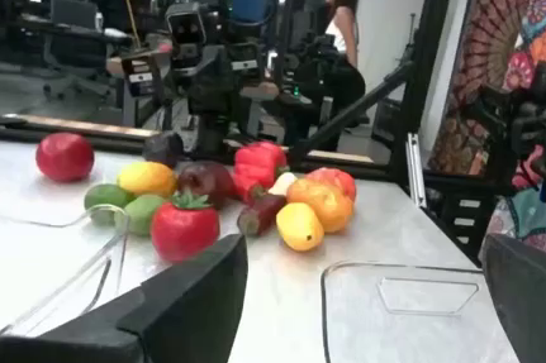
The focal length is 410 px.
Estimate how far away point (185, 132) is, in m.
0.841
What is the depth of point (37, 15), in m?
3.941
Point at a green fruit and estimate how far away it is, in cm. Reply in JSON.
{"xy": [145, 205], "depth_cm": 45.8}
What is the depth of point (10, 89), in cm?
432.8
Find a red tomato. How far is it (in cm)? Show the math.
Pixel: (63, 156)
Edges: (65, 133), (65, 181)
Size in pixels = 181 - 133 = 48 px
Actual size ≈ 6.6 cm
Distance from the camera = focal length × actual size / size in pixels = 410 × 6.6 / 48 = 56.4 cm
